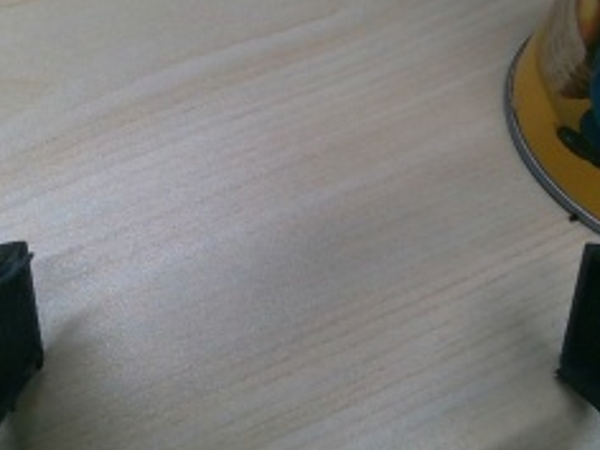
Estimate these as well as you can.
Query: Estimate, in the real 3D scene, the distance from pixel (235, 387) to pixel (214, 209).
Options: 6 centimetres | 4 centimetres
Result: 4 centimetres
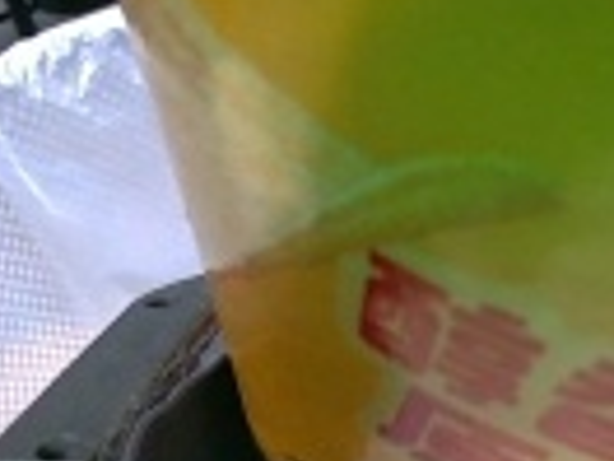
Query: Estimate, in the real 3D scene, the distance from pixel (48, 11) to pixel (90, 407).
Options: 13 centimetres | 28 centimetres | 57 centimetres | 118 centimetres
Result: 118 centimetres
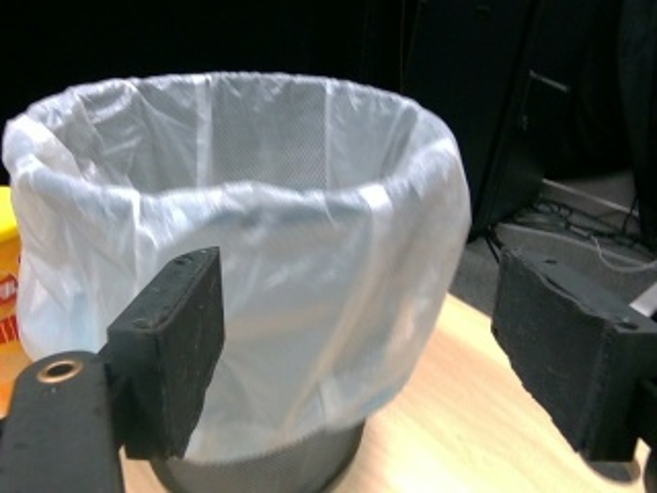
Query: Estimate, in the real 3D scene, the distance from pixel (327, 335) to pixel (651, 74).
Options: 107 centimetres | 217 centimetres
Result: 217 centimetres
